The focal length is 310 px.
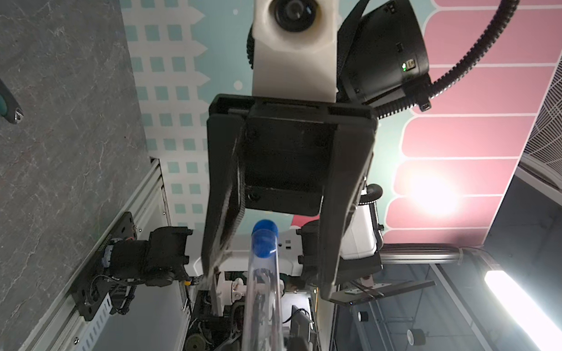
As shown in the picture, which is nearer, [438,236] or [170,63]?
[170,63]

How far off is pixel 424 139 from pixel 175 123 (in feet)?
2.010

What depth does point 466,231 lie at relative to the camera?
0.903 m

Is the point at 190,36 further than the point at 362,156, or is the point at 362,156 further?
the point at 190,36

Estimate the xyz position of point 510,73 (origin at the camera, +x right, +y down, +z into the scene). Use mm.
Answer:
(509, -211, 733)

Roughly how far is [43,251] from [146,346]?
1.365ft

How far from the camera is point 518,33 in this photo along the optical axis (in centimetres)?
69.9

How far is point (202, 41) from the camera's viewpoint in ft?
2.189

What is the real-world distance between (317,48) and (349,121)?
0.136 ft

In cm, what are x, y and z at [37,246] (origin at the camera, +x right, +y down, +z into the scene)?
(-29.9, 8.2, 34.9)

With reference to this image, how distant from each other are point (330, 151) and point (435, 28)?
646 millimetres

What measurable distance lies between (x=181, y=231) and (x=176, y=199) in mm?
337

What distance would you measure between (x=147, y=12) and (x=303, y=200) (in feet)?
2.019

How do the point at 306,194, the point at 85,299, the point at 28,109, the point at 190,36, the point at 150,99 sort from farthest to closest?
the point at 150,99 → the point at 190,36 → the point at 85,299 → the point at 28,109 → the point at 306,194

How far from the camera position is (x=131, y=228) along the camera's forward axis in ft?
1.932

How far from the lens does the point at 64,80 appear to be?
411 mm

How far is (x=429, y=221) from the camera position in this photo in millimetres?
883

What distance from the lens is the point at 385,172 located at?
81.6 centimetres

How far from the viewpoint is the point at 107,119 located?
20.68 inches

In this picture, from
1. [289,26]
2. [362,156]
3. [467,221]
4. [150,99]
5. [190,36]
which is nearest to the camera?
[289,26]

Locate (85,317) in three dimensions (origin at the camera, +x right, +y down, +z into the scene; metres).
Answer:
(-0.295, 0.201, 0.431)

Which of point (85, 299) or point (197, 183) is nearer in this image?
point (85, 299)

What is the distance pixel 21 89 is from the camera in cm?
33.2
